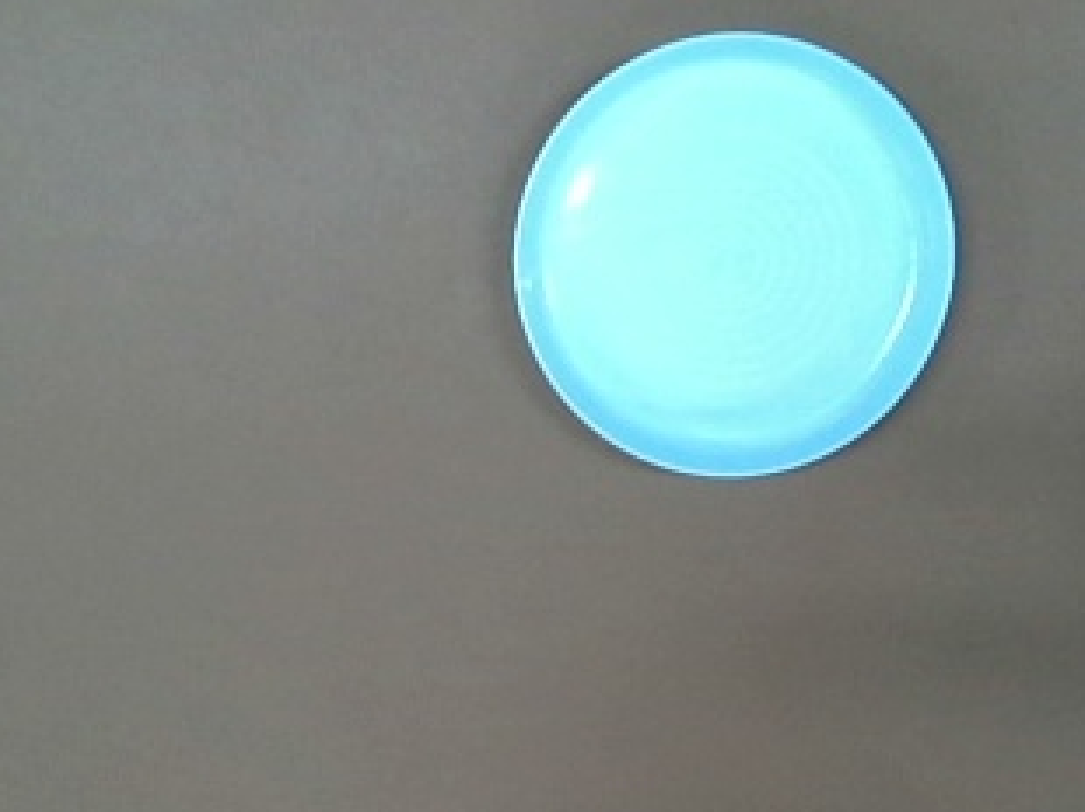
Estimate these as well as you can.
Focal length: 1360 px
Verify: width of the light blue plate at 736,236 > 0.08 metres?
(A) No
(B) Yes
B
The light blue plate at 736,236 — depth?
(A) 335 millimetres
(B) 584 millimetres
B
